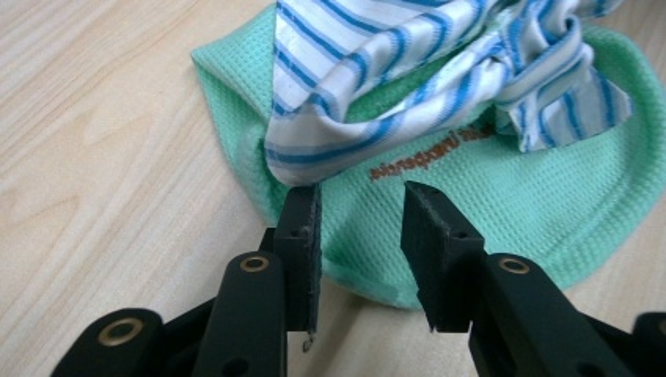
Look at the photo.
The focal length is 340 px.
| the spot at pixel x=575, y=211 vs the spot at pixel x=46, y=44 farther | spot at pixel x=46, y=44 |
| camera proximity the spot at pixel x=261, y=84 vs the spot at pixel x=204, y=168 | spot at pixel x=261, y=84 |
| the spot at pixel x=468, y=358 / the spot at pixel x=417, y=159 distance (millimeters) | 72 |
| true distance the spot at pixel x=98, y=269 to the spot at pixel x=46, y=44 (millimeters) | 106 |
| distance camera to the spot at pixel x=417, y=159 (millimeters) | 117 |
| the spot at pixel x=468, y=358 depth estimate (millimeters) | 118 |
